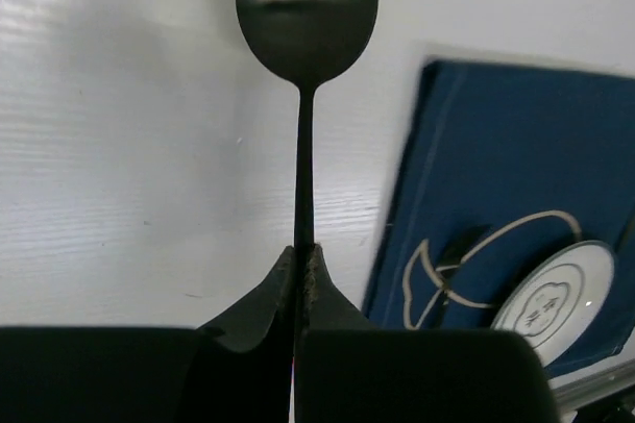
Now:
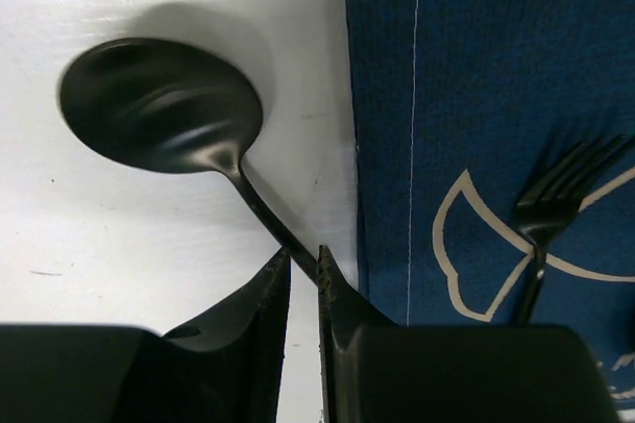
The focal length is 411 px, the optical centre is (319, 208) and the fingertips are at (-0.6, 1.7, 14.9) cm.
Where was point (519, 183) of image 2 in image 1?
[441, 248]
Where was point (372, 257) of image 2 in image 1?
[378, 288]
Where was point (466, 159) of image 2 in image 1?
[428, 233]
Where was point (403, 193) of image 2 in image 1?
[400, 248]
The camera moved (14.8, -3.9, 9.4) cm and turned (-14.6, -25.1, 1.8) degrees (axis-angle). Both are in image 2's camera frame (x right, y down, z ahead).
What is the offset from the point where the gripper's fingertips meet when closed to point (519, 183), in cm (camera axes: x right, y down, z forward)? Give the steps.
In image 1: (441, 248)
Lens distortion: small
Without the rotation = (441, 248) rotated by (14.6, 25.1, -1.8) degrees = (688, 129)
Disparity in x = 688 - 519 = 169 px
Pixels from centre = 688 - 319 = 369 px
Depth = (focal length * move right - pixels from centre * move ahead) / disparity = (411 * 14.8 - 369 * 9.4) / 169 = (6082.8 - 3468.6) / 169 = 2614.2 / 169 = 15.5 cm
Right of the camera = (x - centre x) * depth / focal length = (519 - 319) * 15.5 / 411 = 7.5 cm
Down from the camera = (y - centre y) * depth / focal length = (183 - 208) * 15.5 / 411 = -0.9 cm
Offset = (right, down, depth) - fingertips = (7.5, -0.9, 15.5) - (-0.6, 1.7, 14.9) = (8.1, -2.6, 0.6) cm
If I closed now, would that point be between the fingertips? no
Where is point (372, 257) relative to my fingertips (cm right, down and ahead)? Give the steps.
In image 1: (378, 288)
Lens distortion: small
Without the rotation = (378, 288) rotated by (14.6, 25.1, -1.8) degrees = (588, 180)
Disparity in x = 588 - 372 = 216 px
Pixels from centre = 588 - 319 = 269 px
Depth = (focal length * move right - pixels from centre * move ahead) / disparity = (411 * 14.8 - 269 * 9.4) / 216 = (6082.8 - 2528.6) / 216 = 3554.2 / 216 = 16.5 cm
Right of the camera = (x - centre x) * depth / focal length = (372 - 319) * 16.5 / 411 = 2.1 cm
Down from the camera = (y - centre y) * depth / focal length = (257 - 208) * 16.5 / 411 = 2.0 cm
Offset = (right, down, depth) - fingertips = (2.1, 2.0, 16.5) - (-0.6, 1.7, 14.9) = (2.7, 0.3, 1.6) cm
If I closed now, would that point be between the fingertips? maybe
